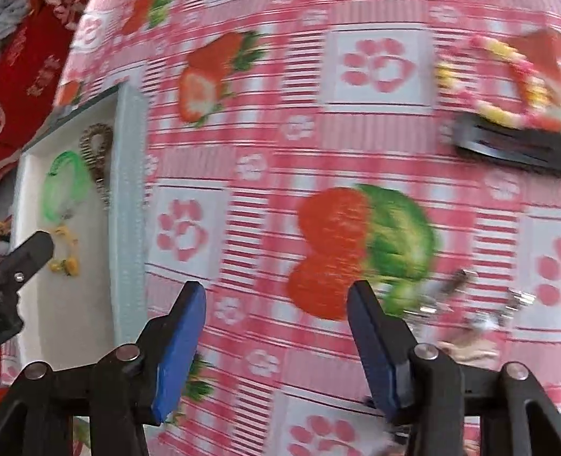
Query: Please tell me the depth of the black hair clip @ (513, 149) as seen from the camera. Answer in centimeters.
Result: I'd estimate 14.7 centimeters.
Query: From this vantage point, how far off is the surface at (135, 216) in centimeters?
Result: Depth: 23.5 centimeters.
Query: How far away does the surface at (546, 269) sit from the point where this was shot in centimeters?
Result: Somewhere near 13.6 centimeters.
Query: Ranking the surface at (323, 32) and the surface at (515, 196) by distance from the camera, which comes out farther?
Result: Looks like the surface at (323, 32).
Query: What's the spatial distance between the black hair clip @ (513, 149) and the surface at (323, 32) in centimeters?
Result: 15.2 centimeters
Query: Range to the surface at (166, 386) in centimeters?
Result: I'd say 7.3 centimeters.
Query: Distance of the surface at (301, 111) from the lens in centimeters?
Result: It's 20.5 centimeters away.
